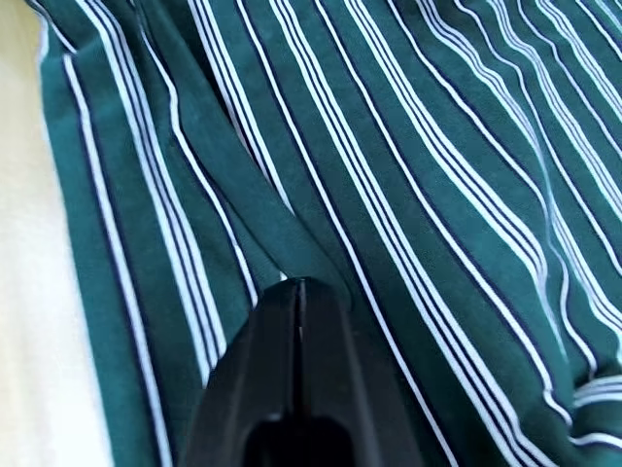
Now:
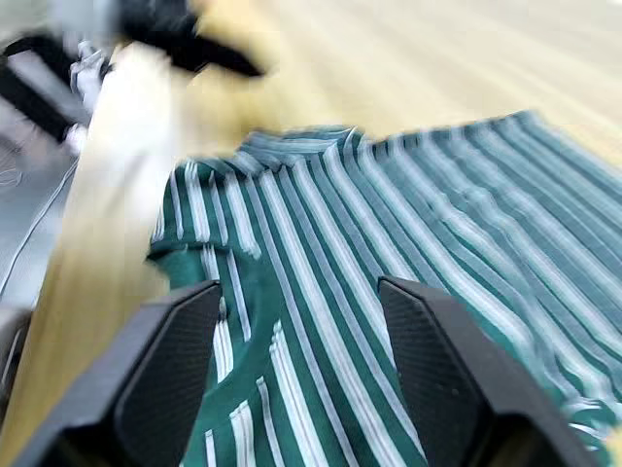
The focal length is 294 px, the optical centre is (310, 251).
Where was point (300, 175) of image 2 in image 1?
out of view
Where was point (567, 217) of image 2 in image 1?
[609, 58]
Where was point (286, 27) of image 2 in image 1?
out of view
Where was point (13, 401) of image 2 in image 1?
out of view
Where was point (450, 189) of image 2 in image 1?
out of view
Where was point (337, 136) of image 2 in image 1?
out of view
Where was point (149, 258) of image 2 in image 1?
out of view
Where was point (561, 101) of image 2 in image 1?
out of view
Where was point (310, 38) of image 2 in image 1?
out of view
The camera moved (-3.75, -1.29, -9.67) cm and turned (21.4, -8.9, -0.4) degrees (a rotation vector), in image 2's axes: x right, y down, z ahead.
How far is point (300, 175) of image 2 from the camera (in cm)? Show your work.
Match in image 1: out of view, so can't triangulate
Depth ≈ 27.9 cm
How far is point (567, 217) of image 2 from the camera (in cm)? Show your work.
Match in image 1: (609, 58)
Lens distortion: too large to triangulate
Depth ≈ 23.4 cm
